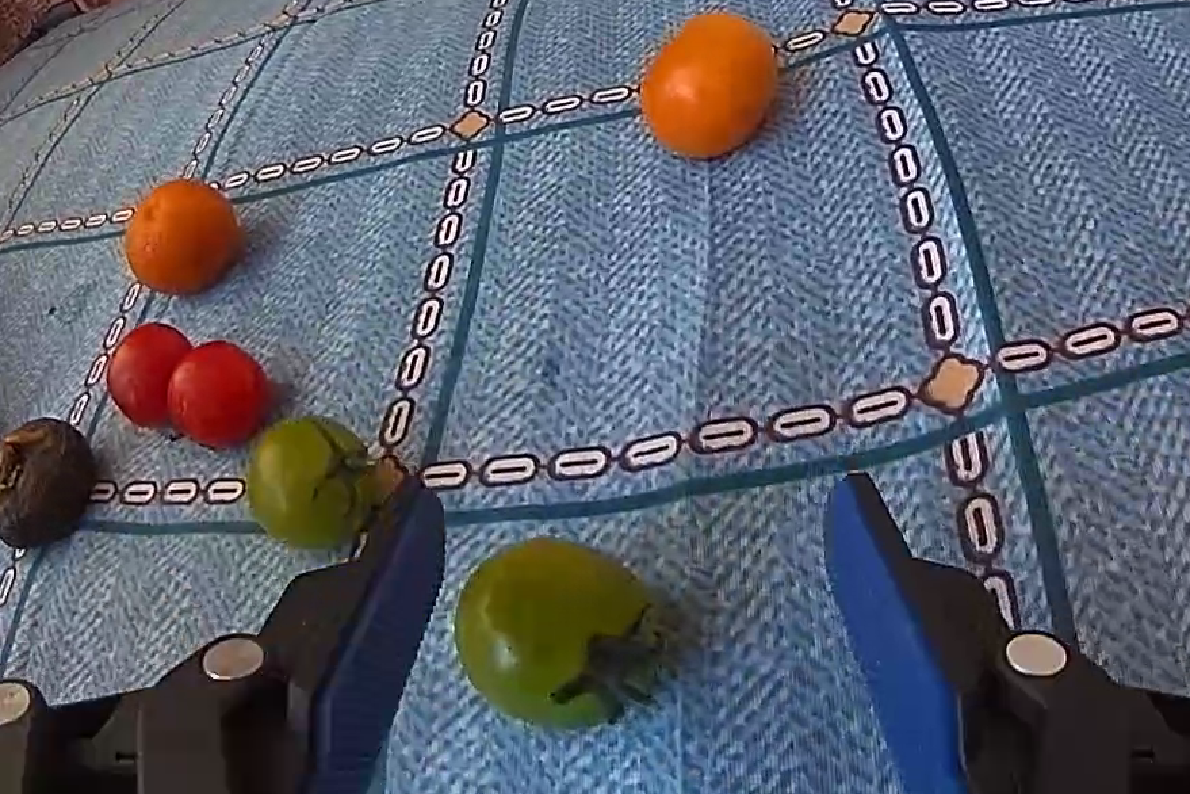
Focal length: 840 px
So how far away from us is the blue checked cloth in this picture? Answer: 17.1 cm
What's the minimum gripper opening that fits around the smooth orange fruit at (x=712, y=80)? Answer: 3.4 cm
